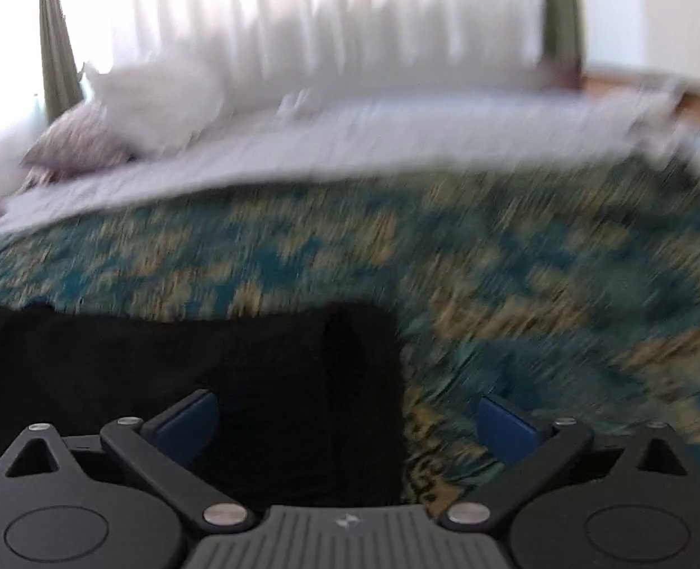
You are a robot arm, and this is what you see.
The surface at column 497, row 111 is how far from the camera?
1.036 m.
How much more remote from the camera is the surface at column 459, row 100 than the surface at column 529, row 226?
0.936 m.
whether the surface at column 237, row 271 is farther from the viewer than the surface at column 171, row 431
Yes.
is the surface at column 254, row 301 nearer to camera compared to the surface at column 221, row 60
Yes.
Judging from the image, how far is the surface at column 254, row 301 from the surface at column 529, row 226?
0.260 m.
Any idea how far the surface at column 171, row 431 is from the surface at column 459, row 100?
1.446 m.
